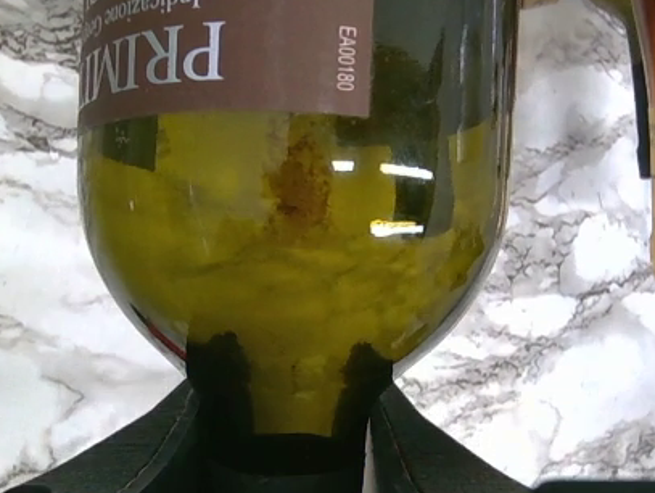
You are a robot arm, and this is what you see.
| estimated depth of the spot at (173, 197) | 84mm |
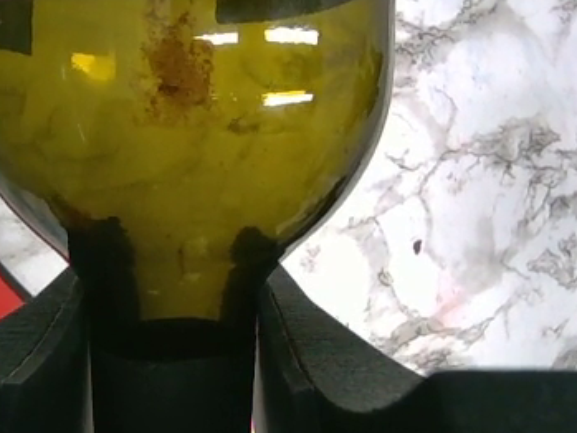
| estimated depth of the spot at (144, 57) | 81mm |
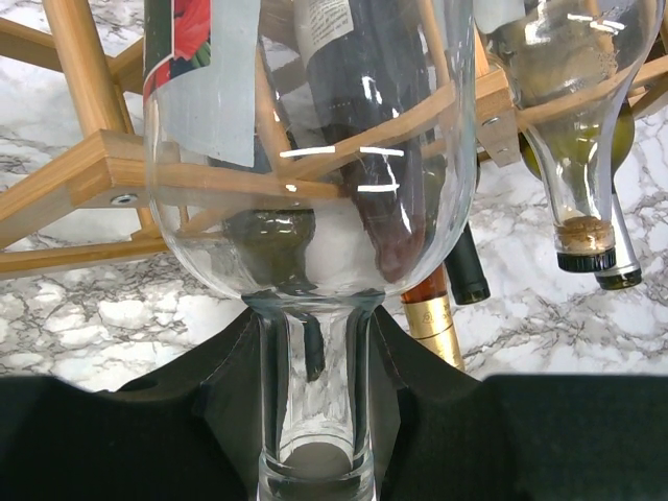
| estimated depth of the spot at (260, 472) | 117mm |
